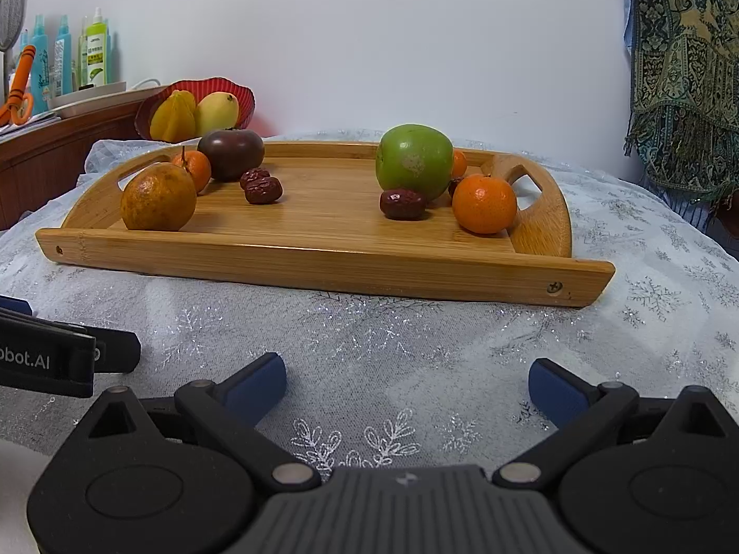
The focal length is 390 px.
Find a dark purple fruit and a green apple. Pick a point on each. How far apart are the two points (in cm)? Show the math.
Dark purple fruit: pixel (399, 204), depth ≈ 25.2 cm
Green apple: pixel (413, 157), depth ≈ 25.3 cm
Gap in the image plane ≈ 3.4 cm
Depth gap = 25.3 − 25.2 = 0.1 cm
Distance = √(gap in the image plane² + depth gap²) = √(3.4² + 0.1²) = 3.4 cm
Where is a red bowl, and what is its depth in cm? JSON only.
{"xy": [146, 110], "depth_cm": 53.3}
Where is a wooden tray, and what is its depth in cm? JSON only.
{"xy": [472, 268], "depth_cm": 18.0}
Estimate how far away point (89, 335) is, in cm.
10.9
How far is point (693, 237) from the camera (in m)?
0.323
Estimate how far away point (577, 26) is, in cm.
57.3
